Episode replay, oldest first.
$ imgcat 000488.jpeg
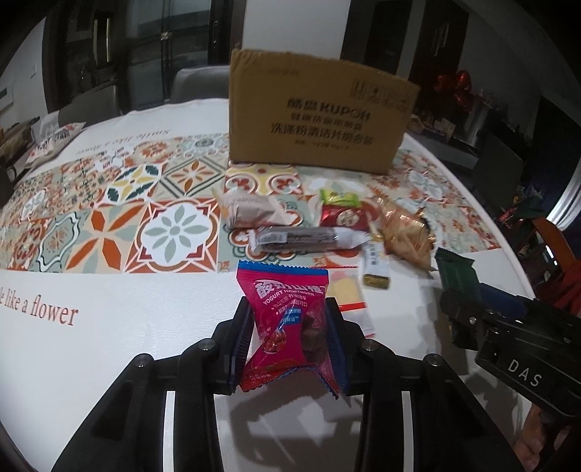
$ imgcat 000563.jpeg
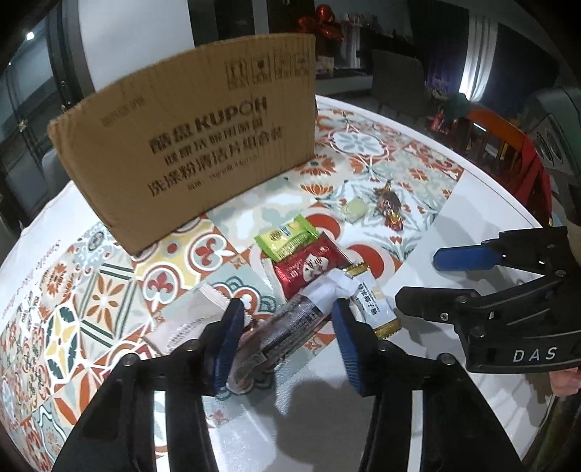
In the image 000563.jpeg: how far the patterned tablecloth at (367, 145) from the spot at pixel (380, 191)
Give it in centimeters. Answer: approximately 10.7 centimeters
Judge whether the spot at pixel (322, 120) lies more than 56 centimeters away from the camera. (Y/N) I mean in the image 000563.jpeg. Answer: N
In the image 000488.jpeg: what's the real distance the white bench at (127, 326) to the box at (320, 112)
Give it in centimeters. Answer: approximately 28.9 centimeters
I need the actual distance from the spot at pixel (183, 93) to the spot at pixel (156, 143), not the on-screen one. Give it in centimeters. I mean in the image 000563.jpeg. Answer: approximately 4.2 centimeters
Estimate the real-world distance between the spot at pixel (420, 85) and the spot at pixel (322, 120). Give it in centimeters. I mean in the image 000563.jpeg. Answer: approximately 116.5 centimeters
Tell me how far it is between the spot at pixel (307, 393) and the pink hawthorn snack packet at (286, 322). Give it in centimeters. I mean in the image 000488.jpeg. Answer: approximately 7.0 centimeters
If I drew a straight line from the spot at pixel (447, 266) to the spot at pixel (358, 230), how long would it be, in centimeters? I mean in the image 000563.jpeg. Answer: approximately 8.5 centimeters
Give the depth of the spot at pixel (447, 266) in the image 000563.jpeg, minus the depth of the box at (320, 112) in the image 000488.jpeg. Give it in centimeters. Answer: -8.2 centimeters
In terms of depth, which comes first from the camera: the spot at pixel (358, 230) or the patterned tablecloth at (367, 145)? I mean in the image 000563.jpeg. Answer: the spot at pixel (358, 230)
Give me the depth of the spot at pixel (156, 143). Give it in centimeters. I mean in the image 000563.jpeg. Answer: approximately 13.1 centimeters
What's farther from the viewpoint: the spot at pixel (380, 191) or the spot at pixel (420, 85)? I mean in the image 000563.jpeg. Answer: the spot at pixel (420, 85)
